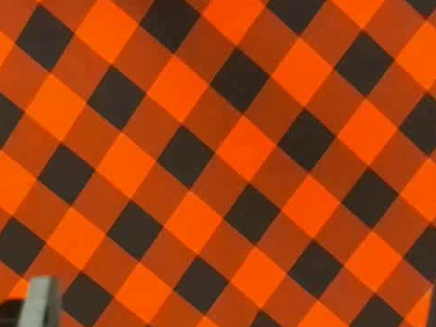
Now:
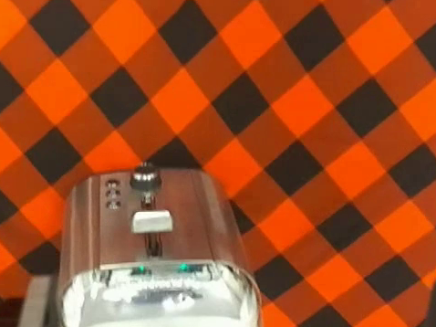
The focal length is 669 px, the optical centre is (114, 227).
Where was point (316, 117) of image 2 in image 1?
out of view
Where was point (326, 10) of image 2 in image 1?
[382, 300]
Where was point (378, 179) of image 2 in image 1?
out of view
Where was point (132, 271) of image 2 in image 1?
out of view
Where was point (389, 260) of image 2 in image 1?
out of view
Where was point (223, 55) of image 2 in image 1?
out of view
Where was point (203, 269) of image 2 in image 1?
out of view
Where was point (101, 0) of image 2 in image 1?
out of view
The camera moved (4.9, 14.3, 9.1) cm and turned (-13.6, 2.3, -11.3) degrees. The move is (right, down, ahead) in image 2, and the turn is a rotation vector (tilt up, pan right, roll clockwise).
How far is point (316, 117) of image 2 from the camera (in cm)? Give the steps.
Same point in image 1: out of view, so can't triangulate
Depth ≈ 59.2 cm
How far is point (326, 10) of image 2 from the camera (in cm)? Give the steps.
Same point in image 1: (382, 300)
Lens distortion: small
Corrected for the turn = (382, 300) rotated by (13.6, -2.3, 11.3) degrees = (346, 189)
Shift in y = 189 - 10 = 179 px
Pixels from centre = 189 - 227 = -38 px
Depth = (focal length × move down - pixels from centre × move ahead) / shift = (669 × 14.3 - (-38) × 9.1) / 179 = (9566.7 - (-345.8)) / 179 = 9912.5 / 179 = 55.4 cm
